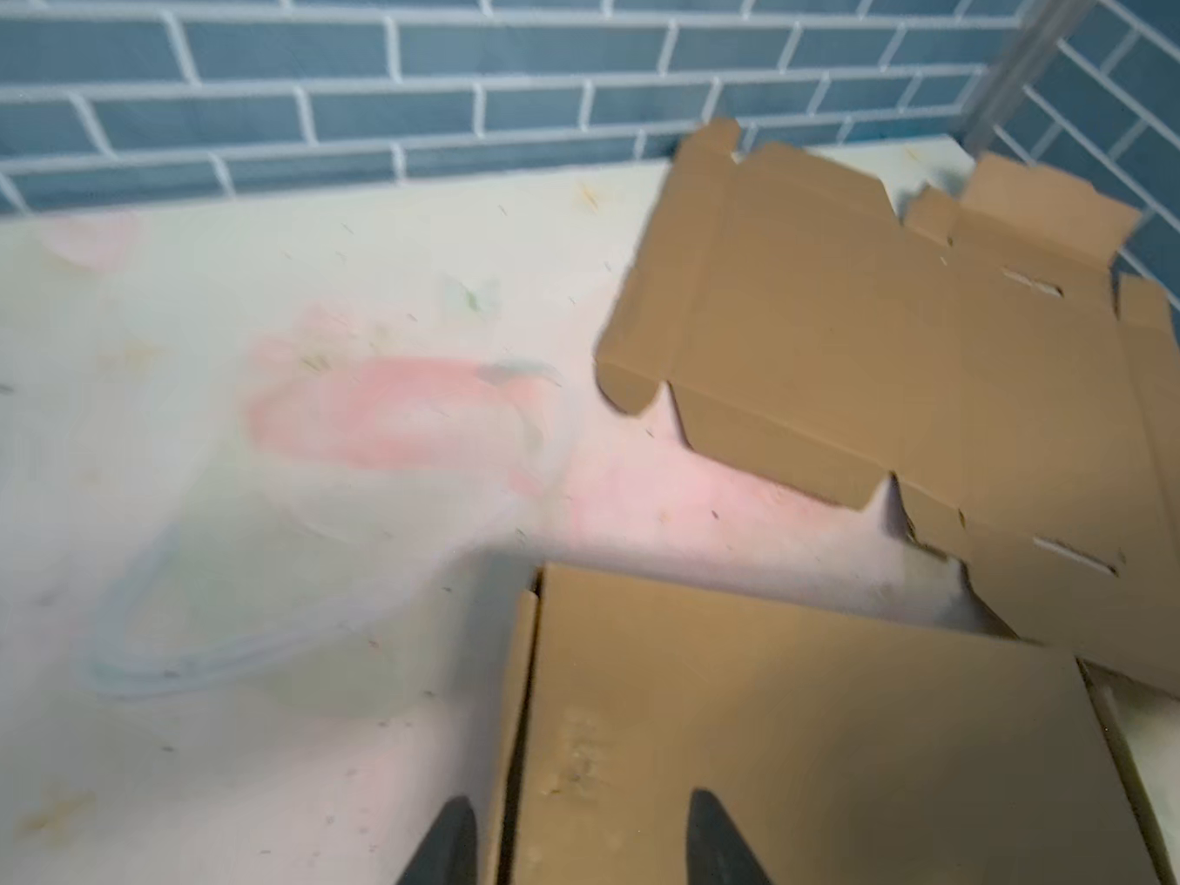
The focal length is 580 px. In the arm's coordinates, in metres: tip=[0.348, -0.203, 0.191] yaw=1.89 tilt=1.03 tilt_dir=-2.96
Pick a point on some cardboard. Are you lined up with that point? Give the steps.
Cardboard: at (862, 350)
Going straight down, the gripper lands at: (474, 850)
Gap right in the image ≈ 0.267 m
Gap up in the image ≈ 0.300 m
Image right, in the arm's axes = (cos(yaw), sin(yaw)) = (cos(1.89), sin(1.89)) = (-0.314, 0.949)
Image up, in the arm's axes = (-sin(yaw), cos(yaw)) = (-0.949, -0.314)
Move = gap right * image right + gap up * image up = 0.267 * (-0.314, 0.949) + 0.300 * (-0.949, -0.314) = (-0.369, 0.159) m
New position = tip + move = (0.348, -0.203) + (-0.369, 0.159) = (-0.021, -0.044) m
Length of the move = sqrt((-0.369)^2 + 0.159^2) = 0.402 m
Lined up (within 0.02 m)? 0.402 >= 0.02, so no
